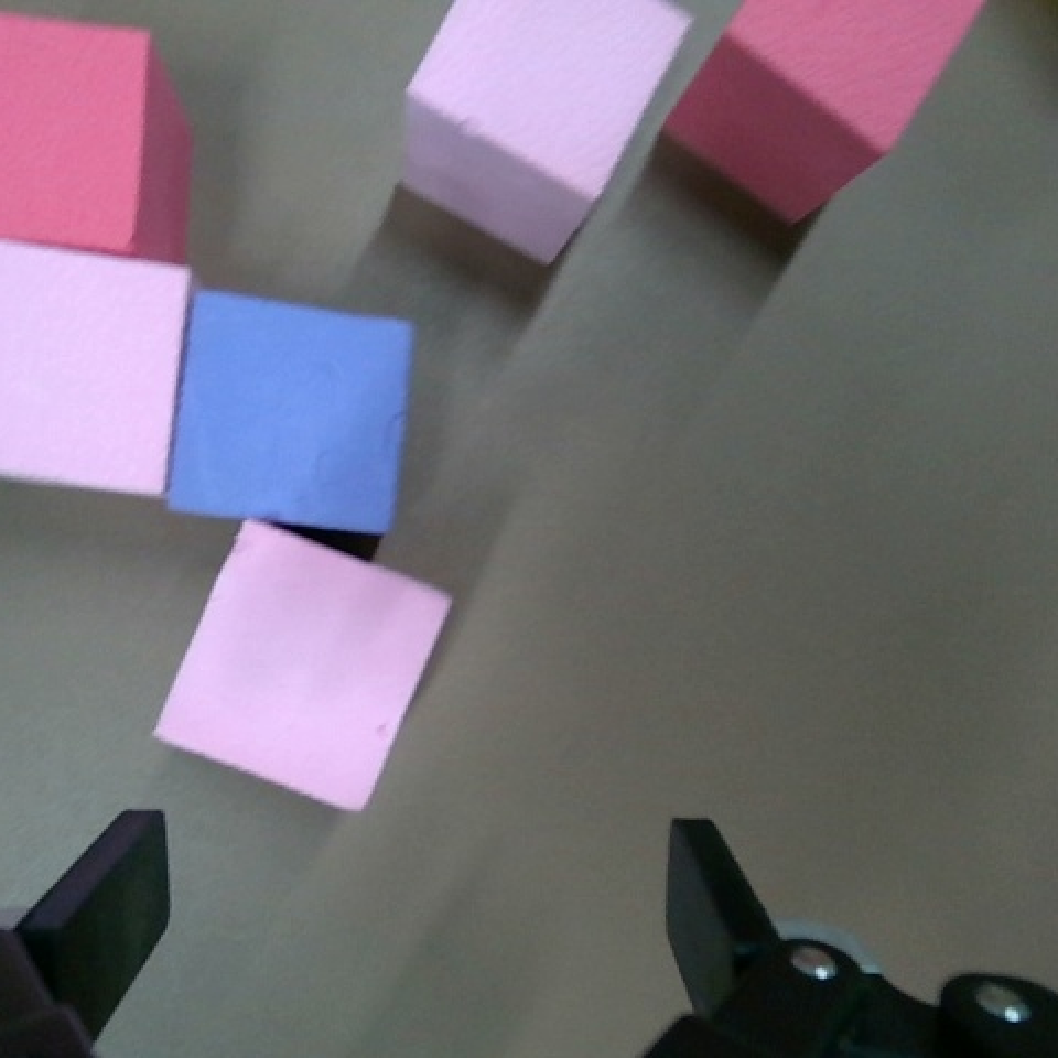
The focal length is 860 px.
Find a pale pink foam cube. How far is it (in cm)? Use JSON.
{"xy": [534, 89], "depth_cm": 23.2}
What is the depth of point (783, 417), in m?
0.306
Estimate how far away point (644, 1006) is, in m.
0.303
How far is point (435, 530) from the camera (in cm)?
29.3
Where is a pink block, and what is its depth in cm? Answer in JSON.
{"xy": [42, 131], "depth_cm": 22.3}
